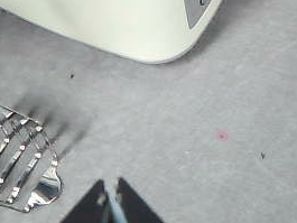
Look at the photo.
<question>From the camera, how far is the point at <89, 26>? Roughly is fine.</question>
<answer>Looks like 44cm.</answer>
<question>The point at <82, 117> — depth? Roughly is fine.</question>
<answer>I'd estimate 47cm.</answer>
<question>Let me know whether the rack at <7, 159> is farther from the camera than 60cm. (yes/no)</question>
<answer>no</answer>
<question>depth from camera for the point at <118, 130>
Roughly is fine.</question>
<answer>Around 46cm.</answer>
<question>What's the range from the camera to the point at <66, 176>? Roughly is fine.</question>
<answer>It's 45cm away.</answer>
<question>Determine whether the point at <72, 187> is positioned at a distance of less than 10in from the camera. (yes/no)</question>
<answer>no</answer>
